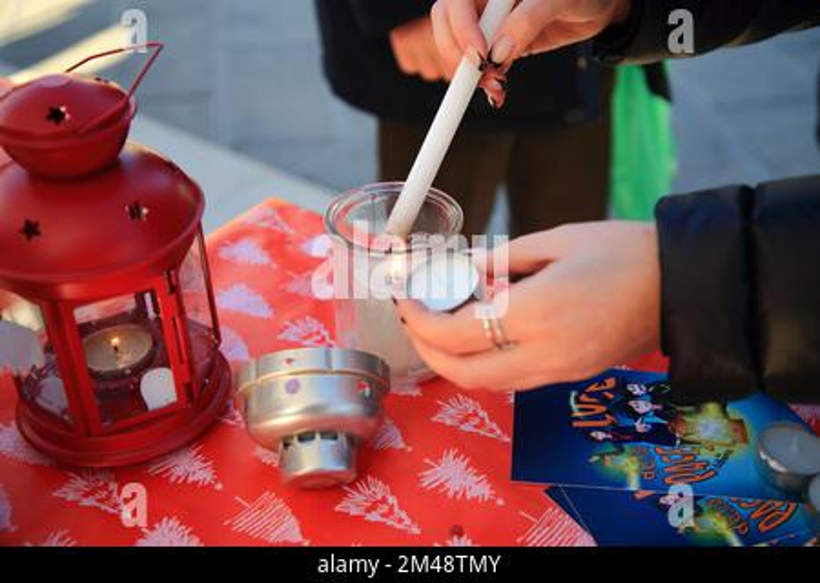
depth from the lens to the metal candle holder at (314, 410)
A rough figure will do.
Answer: Estimated at 28 inches.
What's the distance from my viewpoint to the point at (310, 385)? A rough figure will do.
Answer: Estimated at 28 inches.
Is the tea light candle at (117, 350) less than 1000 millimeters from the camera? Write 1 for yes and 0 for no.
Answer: 1
